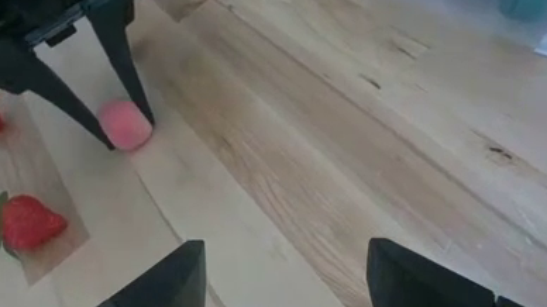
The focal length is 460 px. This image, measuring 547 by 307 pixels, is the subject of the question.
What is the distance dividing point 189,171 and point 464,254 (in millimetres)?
152

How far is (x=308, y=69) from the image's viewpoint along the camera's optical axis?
0.932 feet

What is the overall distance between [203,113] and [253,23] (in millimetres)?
78

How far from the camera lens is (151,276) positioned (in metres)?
0.081

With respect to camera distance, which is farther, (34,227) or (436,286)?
(34,227)

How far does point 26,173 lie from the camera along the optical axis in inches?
12.16

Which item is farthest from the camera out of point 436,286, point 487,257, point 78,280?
point 78,280

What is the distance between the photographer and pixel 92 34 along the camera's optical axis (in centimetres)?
37.6

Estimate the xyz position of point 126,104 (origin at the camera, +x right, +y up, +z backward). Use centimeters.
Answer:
(-9.2, 3.0, -28.2)

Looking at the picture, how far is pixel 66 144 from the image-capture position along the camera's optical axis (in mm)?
313

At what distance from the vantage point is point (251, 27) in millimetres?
320

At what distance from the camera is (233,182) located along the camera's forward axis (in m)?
0.255

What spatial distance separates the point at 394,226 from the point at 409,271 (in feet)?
0.441

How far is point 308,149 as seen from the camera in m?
0.252

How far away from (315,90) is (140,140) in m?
0.113

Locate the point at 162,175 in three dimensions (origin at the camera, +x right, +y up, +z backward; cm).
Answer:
(-6.7, -1.3, -27.2)

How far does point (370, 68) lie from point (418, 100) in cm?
3.7

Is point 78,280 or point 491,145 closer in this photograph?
point 491,145

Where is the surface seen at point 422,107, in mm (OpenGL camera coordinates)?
(77, 24, -246)

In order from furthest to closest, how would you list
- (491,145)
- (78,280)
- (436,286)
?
(78,280)
(491,145)
(436,286)

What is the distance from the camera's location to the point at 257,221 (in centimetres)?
23.7

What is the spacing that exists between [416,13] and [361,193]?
0.123 meters

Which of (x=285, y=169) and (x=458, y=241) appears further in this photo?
(x=285, y=169)
